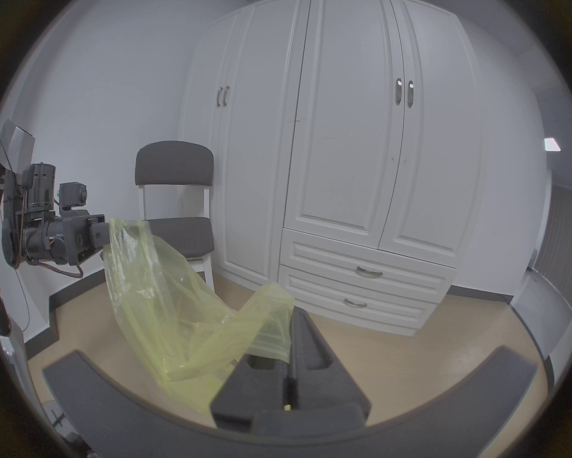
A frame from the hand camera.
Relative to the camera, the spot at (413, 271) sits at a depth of 50.4 centimeters.
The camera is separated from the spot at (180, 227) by 55.5 centimeters.
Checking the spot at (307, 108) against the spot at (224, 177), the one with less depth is the spot at (307, 108).
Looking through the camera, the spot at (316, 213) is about 60.5 centimeters away.
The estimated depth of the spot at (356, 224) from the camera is 55.7 centimeters.
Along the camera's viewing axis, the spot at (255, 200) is 69.1 centimeters out.
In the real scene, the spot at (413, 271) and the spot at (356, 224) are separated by 31.6 centimeters, point to point.
